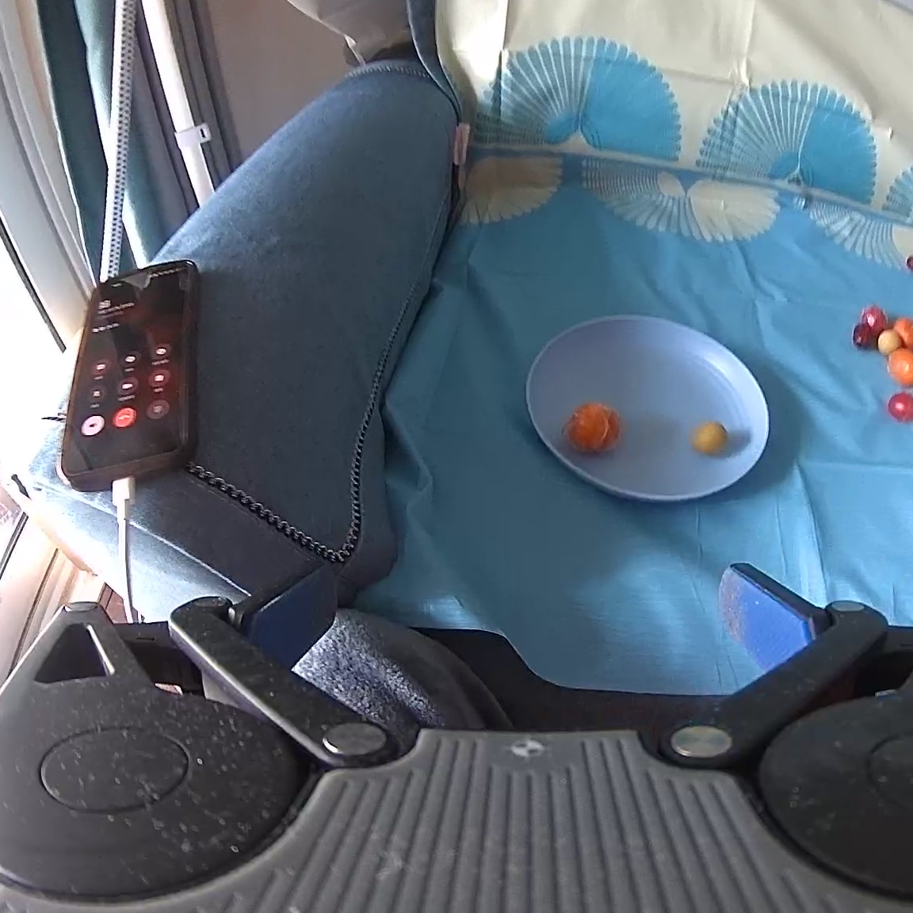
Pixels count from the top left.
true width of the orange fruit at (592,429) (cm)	4.3
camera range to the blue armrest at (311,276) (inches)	14.9
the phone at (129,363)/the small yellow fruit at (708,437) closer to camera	phone
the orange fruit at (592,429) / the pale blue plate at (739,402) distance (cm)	14.2
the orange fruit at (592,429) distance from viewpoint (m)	0.439
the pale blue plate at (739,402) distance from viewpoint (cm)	48.4
